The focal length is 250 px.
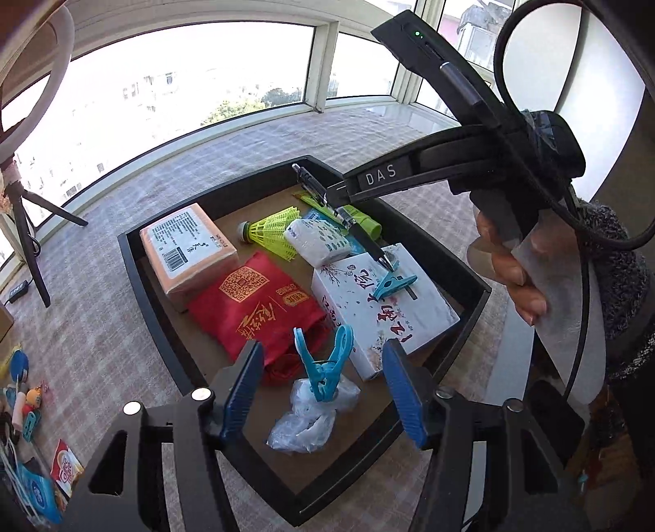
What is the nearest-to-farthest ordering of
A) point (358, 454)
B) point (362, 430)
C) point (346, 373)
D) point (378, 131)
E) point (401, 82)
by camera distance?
point (358, 454) → point (362, 430) → point (346, 373) → point (378, 131) → point (401, 82)

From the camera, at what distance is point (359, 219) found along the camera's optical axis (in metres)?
0.321

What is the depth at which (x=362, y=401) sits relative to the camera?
0.216 m

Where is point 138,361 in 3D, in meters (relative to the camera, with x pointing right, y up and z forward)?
(-0.192, -0.088, 0.199)

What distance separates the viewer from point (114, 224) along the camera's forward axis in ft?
0.993

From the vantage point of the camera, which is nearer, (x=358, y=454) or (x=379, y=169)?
(x=379, y=169)

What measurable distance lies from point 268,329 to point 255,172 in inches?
9.71

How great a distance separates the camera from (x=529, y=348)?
277mm

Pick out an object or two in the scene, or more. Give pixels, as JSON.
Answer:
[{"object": "blue clothespin", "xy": [324, 364]}]

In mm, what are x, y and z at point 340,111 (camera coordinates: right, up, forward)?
(61, 588, 747)

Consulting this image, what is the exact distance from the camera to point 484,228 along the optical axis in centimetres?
11.6

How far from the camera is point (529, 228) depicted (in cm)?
9.5

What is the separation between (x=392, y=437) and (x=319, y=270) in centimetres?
17.0

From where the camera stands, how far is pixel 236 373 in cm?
8.4

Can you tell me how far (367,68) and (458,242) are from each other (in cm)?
91.8

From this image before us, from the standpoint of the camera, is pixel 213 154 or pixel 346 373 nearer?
pixel 346 373

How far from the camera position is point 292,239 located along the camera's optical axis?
25.6cm

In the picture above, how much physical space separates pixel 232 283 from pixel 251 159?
33.7cm
